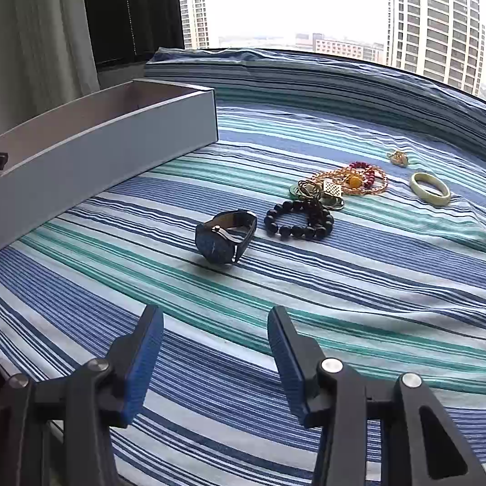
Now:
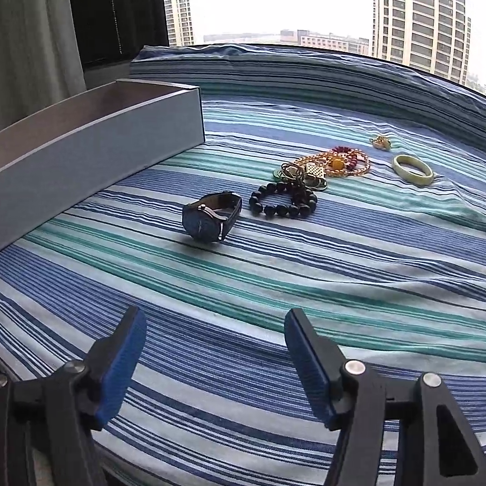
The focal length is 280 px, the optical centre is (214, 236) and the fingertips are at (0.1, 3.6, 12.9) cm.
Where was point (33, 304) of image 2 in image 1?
[40, 319]
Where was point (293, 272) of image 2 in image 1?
[306, 299]
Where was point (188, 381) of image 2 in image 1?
[195, 409]
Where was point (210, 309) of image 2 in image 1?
[221, 336]
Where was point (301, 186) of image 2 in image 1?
[317, 205]
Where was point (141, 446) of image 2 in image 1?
[147, 470]
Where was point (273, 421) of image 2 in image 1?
[279, 452]
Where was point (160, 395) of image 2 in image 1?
[168, 422]
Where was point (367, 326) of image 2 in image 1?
[378, 358]
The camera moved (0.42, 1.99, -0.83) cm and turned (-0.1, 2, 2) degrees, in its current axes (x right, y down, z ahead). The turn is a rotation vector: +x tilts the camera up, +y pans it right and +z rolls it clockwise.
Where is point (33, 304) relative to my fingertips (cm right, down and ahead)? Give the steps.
In image 1: (40, 319)
Lens distortion: too large to triangulate
Estimated depth ≈ 23.2 cm
Right of the camera ≈ -18.2 cm
Down from the camera ≈ 6.9 cm
From the fingertips = (right, down, depth) − fingertips = (-18.2, 6.9, 23.2) − (0.1, 3.6, 12.9) = (-18.3, 3.3, 10.3) cm
Would the fingertips close on that exact spot? no
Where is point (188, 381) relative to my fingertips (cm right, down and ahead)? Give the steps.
In image 1: (195, 409)
Lens distortion: too large to triangulate
Estimated depth ≈ 17.9 cm
Right of the camera ≈ -1.9 cm
Down from the camera ≈ 10.3 cm
From the fingertips = (right, down, depth) − fingertips = (-1.9, 10.3, 17.9) − (0.1, 3.6, 12.9) = (-2.0, 6.7, 5.0) cm
Would the fingertips close on that exact spot? no
